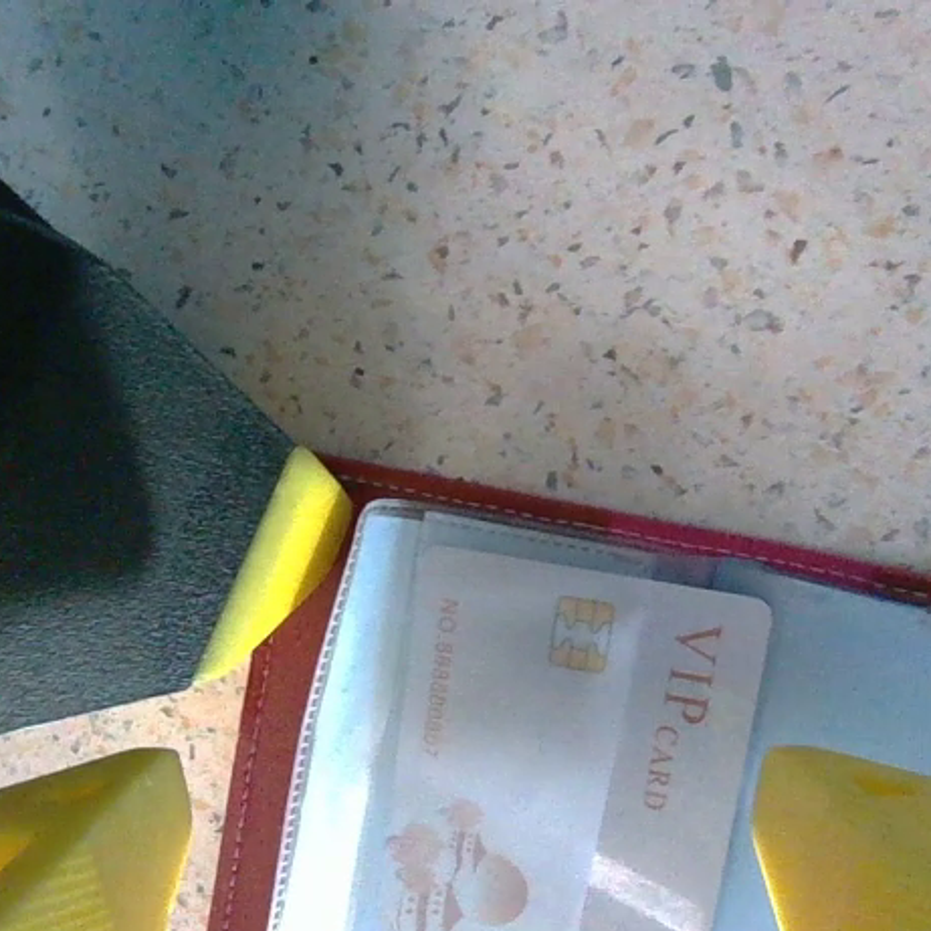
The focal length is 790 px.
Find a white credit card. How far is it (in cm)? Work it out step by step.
Pixel: (578, 701)
Endpoints: (399, 754), (734, 805)
Apparent size = sqrt((734 - 399)^2 + (805 - 754)^2) = 339 px
Actual size: about 5.6 cm
Distance from the camera = focal length * actual size / apparent size = 790 * 5.6 / 339 = 13.1 cm
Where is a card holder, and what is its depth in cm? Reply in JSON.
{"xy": [277, 863], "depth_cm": 15.0}
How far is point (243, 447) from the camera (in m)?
0.095
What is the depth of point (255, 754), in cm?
15.0
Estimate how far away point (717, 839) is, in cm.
13.0
